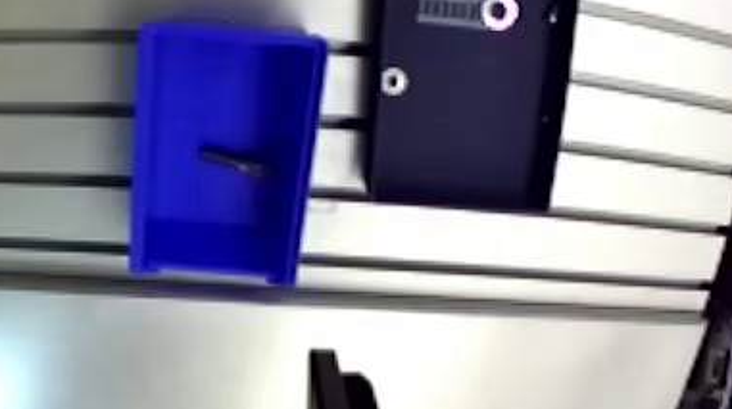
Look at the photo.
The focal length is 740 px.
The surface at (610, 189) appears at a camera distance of 0.529 meters.
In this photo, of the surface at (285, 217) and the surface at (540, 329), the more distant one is the surface at (540, 329).
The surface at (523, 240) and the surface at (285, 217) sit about 0.183 meters from each other.
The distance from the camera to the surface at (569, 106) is 0.503 meters.
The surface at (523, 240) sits 0.535 meters from the camera.
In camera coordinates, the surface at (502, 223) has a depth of 0.527 meters.
